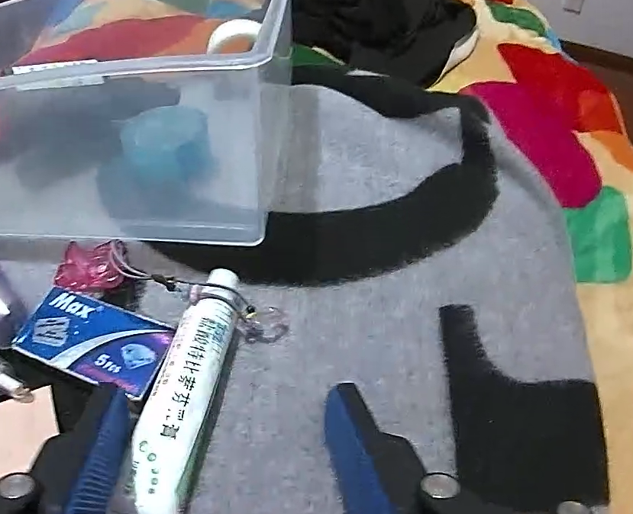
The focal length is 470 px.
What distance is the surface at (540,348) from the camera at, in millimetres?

142 mm

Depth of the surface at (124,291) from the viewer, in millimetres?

152 mm

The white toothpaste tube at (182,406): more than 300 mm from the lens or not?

no

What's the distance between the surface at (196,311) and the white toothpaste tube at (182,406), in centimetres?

3.0 cm

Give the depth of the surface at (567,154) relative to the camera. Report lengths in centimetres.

41.6 cm

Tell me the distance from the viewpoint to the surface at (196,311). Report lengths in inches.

5.2 in

